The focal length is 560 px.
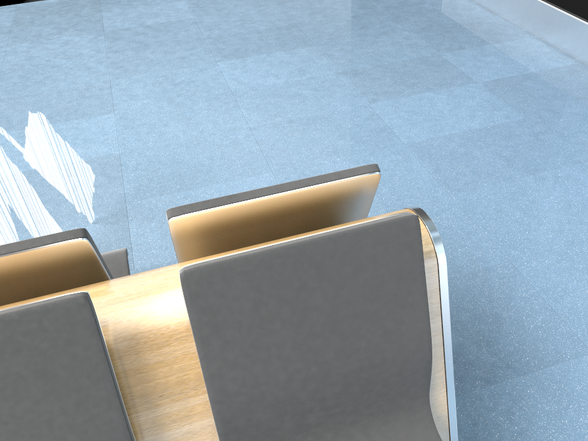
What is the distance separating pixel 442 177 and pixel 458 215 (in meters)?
0.31

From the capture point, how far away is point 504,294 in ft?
7.06

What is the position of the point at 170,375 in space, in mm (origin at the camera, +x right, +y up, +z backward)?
(-255, -320, -1165)

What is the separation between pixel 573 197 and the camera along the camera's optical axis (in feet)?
8.51

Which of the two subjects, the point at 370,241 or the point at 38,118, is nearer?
the point at 370,241

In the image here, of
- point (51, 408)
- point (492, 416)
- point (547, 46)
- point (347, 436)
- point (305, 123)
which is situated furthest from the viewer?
point (547, 46)

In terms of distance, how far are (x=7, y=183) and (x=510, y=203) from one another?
2100 mm

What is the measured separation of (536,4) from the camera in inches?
157

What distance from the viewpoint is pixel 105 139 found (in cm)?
324

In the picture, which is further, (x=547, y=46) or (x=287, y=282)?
(x=547, y=46)

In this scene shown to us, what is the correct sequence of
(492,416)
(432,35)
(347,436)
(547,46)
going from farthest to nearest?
(432,35), (547,46), (492,416), (347,436)

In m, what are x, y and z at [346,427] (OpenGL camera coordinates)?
(0.12, -0.47, -1.28)

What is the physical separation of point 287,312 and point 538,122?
2.55 metres

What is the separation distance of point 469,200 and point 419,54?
169 cm

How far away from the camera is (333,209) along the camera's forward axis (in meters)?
1.36

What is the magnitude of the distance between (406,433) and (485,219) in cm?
143

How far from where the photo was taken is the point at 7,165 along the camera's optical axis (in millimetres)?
2051

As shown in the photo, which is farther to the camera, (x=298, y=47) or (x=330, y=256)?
(x=298, y=47)

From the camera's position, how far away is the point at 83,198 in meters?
2.56

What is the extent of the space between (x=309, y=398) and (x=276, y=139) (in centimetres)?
212

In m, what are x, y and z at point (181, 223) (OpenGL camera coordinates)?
(-0.24, -0.01, -1.21)

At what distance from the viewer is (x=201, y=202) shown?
121 cm

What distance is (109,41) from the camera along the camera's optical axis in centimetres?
442
